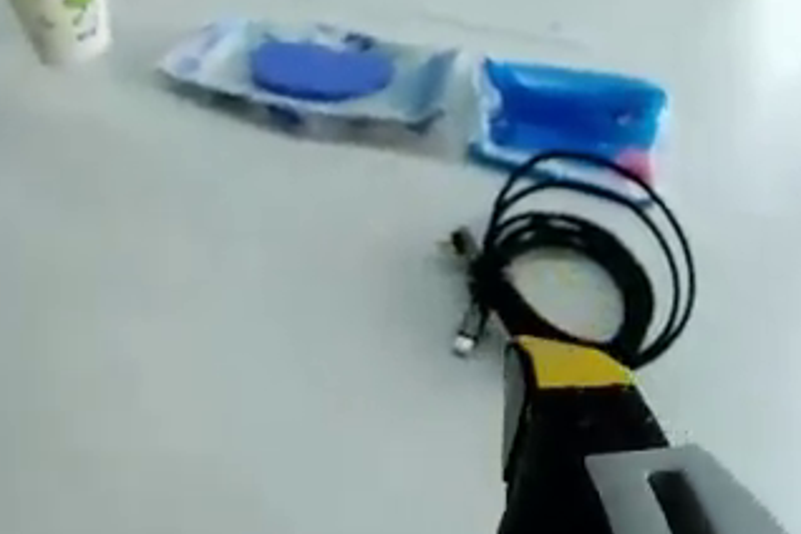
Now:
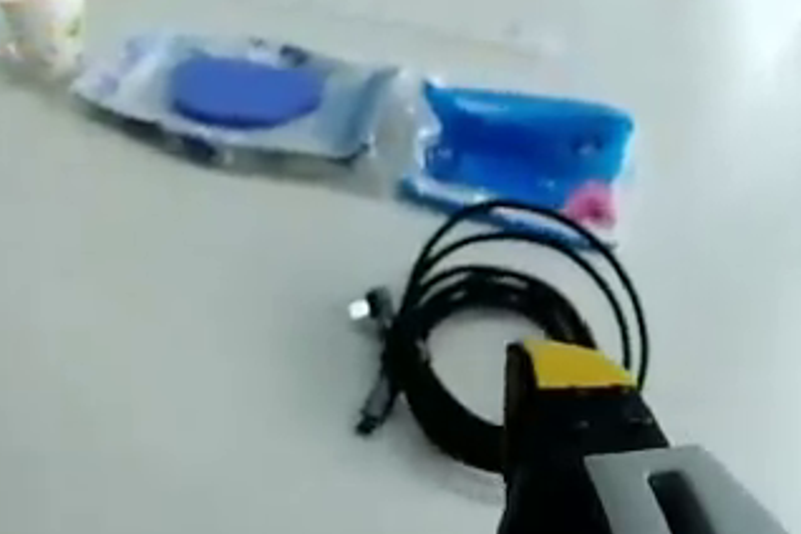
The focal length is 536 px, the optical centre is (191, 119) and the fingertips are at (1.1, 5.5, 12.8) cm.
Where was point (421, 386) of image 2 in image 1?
[512, 309]
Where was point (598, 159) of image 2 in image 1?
[635, 127]
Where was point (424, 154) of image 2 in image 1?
[488, 122]
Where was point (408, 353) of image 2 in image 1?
[496, 282]
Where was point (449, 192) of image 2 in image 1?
[510, 155]
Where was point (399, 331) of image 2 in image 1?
[484, 264]
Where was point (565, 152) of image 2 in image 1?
[606, 121]
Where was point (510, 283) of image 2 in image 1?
[568, 227]
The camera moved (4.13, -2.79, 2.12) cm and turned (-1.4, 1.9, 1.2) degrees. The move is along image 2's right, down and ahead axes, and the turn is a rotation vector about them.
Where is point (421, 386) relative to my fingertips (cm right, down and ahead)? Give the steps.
In image 1: (512, 309)
Lens distortion: too large to triangulate
Depth by eye ≈ 16.5 cm
Right of the camera ≈ 8.4 cm
Down from the camera ≈ 9.8 cm
From the fingertips = (right, down, depth) - fingertips = (8.4, 9.8, 16.5) - (1.1, 5.5, 12.8) = (7.3, 4.3, 3.7) cm
Between the fingers? no
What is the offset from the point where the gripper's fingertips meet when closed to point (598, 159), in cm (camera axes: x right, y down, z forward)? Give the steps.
In image 1: (635, 127)
Lens distortion: too large to triangulate
Depth by eye ≈ 23.1 cm
Right of the camera ≈ 22.3 cm
Down from the camera ≈ 2.2 cm
From the fingertips = (right, down, depth) - fingertips = (22.3, 2.2, 23.1) - (1.1, 5.5, 12.8) = (21.2, -3.3, 10.3) cm
Between the fingers? no
